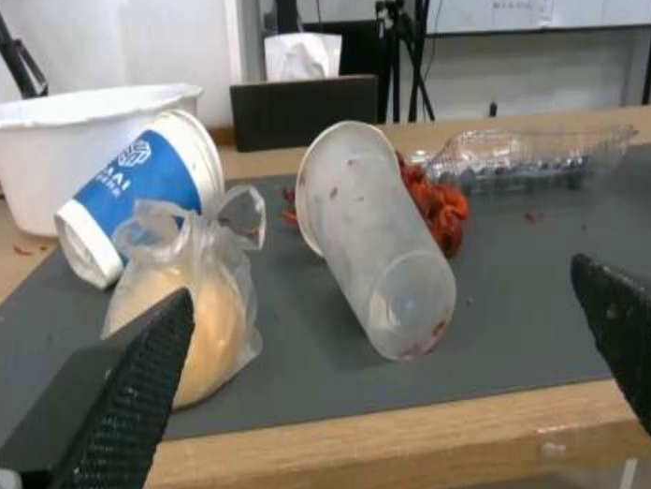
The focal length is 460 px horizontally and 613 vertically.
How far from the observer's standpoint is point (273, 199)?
0.53m

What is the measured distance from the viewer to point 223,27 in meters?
0.75

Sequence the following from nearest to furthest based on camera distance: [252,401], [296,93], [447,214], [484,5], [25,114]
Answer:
[252,401]
[447,214]
[25,114]
[296,93]
[484,5]

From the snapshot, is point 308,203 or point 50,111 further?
point 50,111

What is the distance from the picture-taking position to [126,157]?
0.39 meters

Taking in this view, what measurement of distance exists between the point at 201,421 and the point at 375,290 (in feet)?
0.35

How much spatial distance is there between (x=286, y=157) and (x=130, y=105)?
0.21 meters

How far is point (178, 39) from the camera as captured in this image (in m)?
0.75

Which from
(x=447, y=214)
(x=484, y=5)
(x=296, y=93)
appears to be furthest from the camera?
(x=484, y=5)

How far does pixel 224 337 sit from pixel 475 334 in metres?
0.16

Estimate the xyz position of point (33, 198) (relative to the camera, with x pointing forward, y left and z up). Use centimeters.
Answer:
(43.4, 27.3, 3.3)

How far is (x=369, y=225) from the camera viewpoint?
0.903 feet

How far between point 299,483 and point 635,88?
3.54 metres

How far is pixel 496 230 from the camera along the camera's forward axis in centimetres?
42.1

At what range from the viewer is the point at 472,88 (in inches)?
110.93

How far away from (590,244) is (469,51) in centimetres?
259.9

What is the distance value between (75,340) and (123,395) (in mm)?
263

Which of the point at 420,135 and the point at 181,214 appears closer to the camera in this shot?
the point at 181,214

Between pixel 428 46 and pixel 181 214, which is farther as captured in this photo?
pixel 428 46

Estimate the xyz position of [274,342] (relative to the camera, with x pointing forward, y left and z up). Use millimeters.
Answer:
(298, 33, -48)

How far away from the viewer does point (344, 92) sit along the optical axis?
2.332ft

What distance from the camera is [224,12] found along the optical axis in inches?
29.24

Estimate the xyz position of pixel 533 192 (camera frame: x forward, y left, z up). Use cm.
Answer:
(50.1, -23.2, 4.3)
